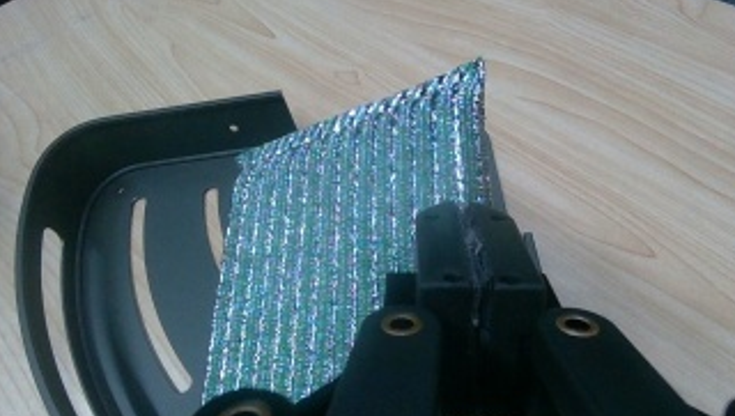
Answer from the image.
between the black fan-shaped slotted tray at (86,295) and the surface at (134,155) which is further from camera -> The surface at (134,155).
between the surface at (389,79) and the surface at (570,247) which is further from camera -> The surface at (389,79).
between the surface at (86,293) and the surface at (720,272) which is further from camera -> The surface at (86,293).
